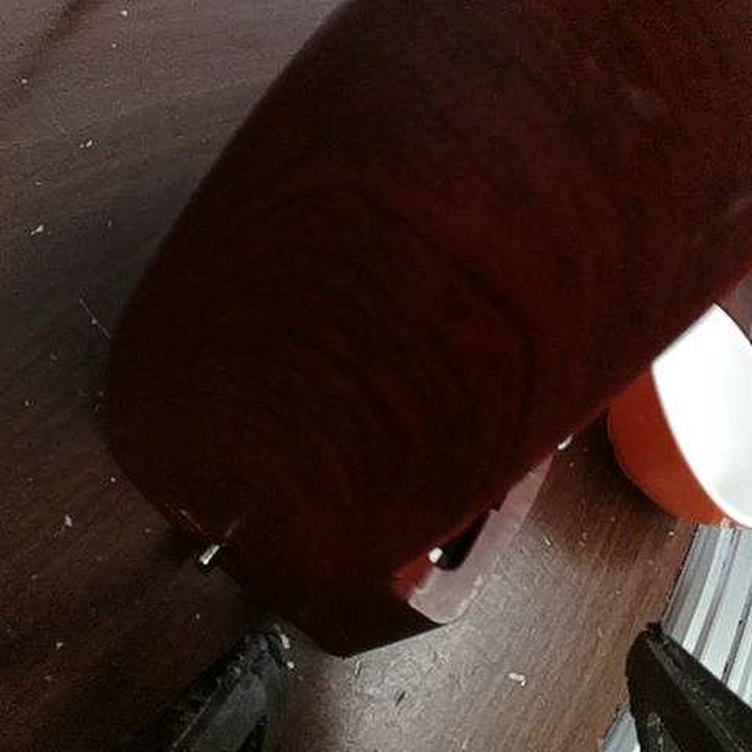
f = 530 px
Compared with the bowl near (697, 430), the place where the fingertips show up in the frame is lower.
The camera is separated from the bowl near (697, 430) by 25.5 centimeters.
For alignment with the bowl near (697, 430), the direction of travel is right.
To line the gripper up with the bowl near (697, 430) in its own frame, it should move 12.4 centimeters right and 3.9 centimeters down.
